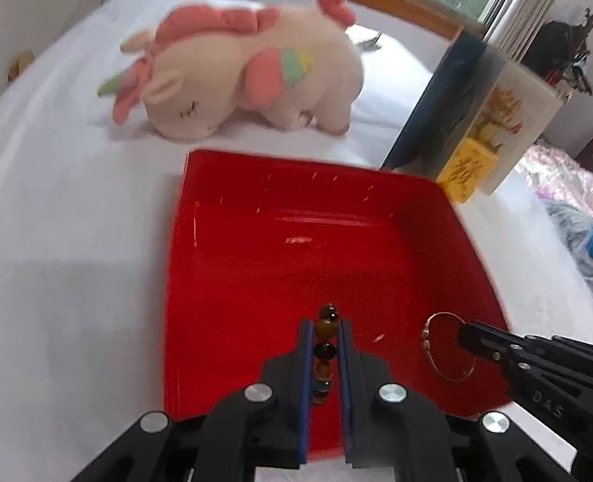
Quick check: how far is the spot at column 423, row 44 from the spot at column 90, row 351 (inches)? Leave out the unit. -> 85.7
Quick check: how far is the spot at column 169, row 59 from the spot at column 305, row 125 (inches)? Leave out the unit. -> 8.6
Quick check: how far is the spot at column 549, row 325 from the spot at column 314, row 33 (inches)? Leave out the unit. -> 18.1
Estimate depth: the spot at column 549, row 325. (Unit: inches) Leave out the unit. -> 13.0
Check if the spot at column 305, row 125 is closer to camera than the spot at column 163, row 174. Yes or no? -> no
